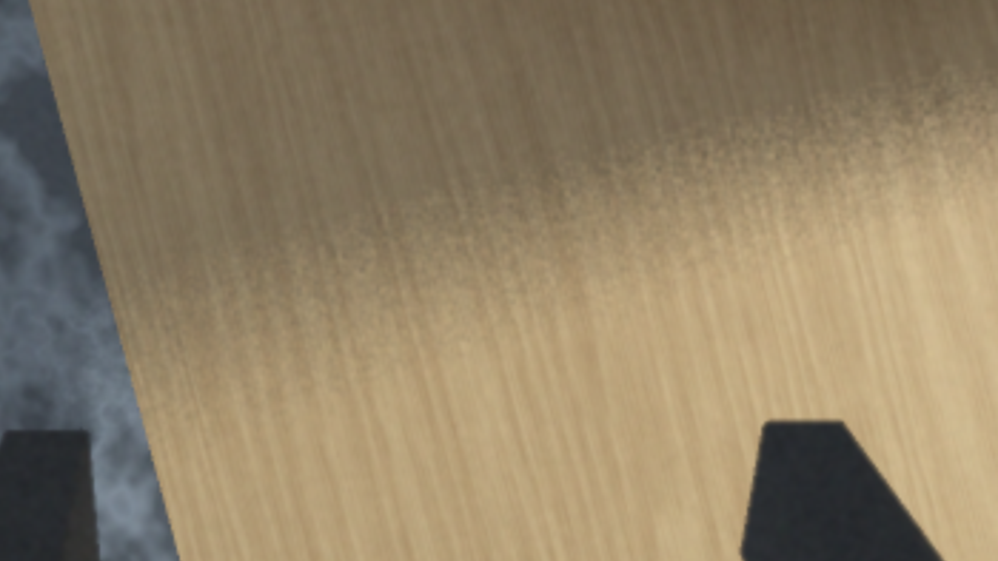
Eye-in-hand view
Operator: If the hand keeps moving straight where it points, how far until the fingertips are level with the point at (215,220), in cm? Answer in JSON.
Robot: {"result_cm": 19.8}
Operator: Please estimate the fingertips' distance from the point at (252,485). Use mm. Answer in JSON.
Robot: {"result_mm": 223}
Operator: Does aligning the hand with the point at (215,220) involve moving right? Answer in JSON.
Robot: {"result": false}
